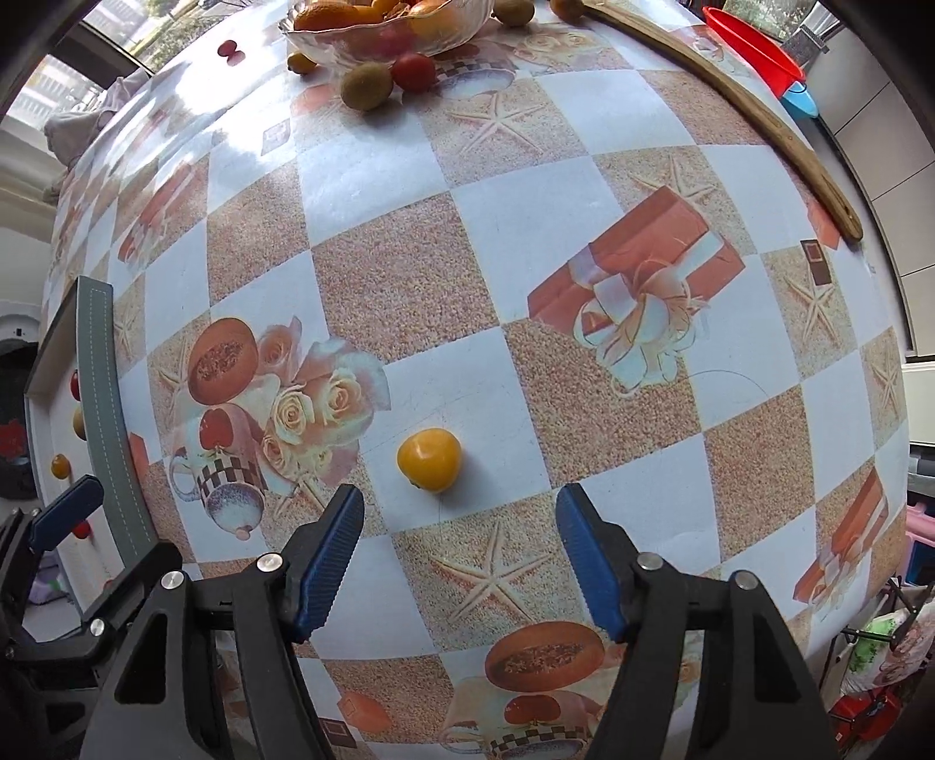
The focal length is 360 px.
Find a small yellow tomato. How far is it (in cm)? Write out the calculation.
Pixel: (430, 455)
Edge pixels: (410, 436), (454, 480)
Apparent size = sqrt((454 - 410)^2 + (480 - 436)^2) = 62 px
Real size ≈ 2.1 cm
Distance = focal length * real size / apparent size = 360 * 2.1 / 62 = 12.2 cm
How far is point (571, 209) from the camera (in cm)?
12.8
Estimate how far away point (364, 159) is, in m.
0.140
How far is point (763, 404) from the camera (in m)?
0.115
